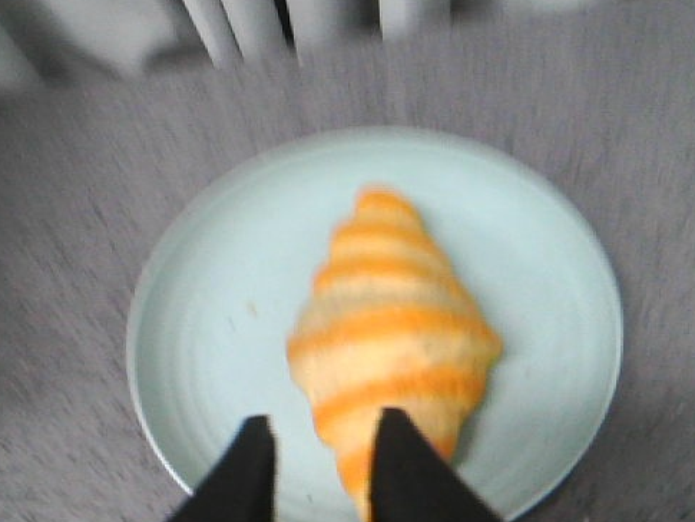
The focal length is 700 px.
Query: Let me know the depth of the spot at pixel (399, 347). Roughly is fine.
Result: Its depth is about 10 in.
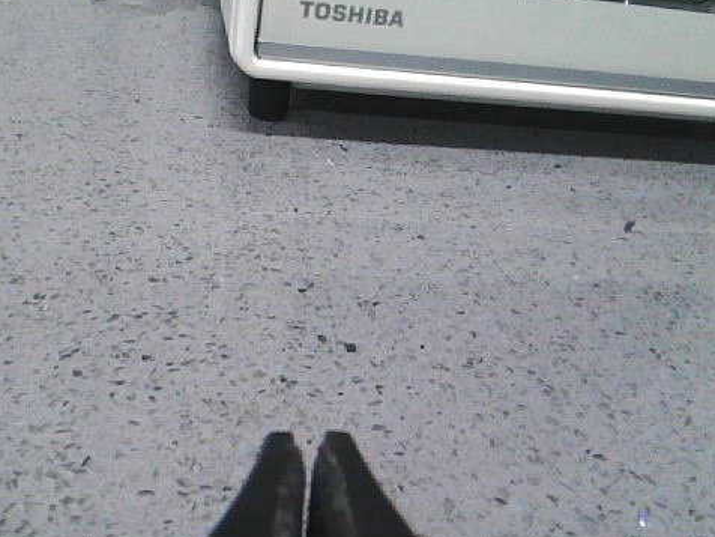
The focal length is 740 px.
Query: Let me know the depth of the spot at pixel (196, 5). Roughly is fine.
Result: Its depth is about 17 in.
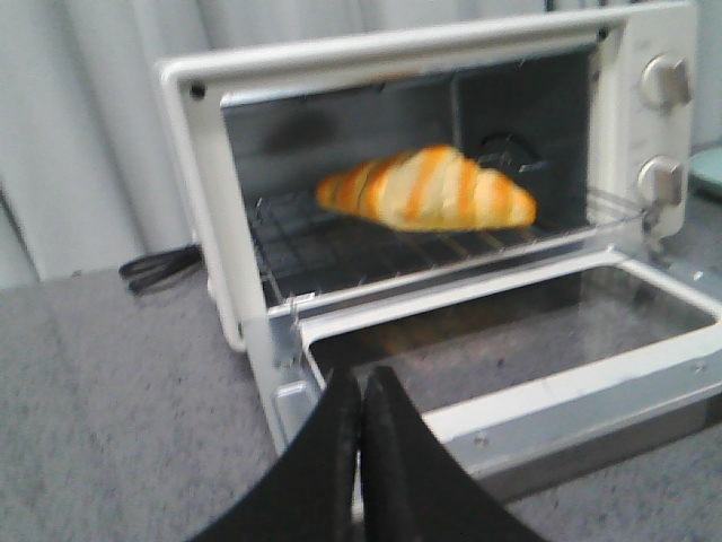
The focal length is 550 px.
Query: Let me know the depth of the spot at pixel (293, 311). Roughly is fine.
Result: Its depth is about 14 in.
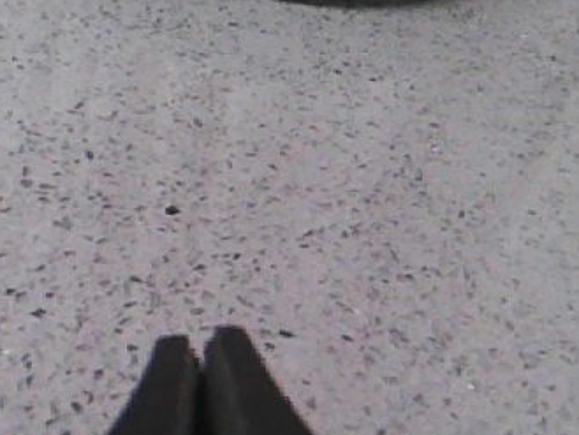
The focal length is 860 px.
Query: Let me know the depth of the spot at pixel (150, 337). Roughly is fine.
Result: Its depth is about 7 in.
